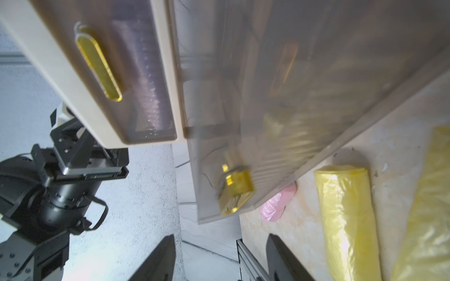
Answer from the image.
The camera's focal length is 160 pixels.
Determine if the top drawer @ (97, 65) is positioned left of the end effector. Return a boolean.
True
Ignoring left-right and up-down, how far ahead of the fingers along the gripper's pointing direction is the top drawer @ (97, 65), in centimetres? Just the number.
7.2
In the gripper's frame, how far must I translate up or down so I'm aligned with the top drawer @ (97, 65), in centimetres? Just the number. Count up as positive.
8.7
